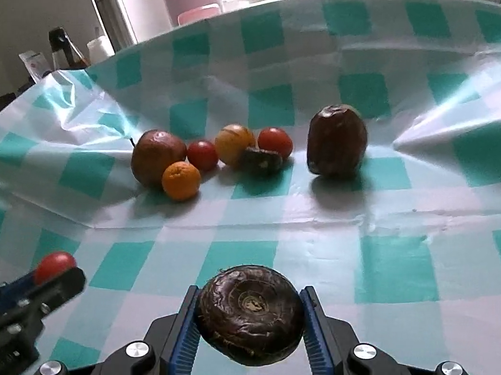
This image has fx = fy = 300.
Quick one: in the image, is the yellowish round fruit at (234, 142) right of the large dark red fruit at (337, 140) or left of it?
Left.
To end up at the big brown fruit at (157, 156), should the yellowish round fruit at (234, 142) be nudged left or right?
Left.
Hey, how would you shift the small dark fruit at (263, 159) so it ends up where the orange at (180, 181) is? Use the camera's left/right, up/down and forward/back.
82mm left / 19mm down / 8mm forward.
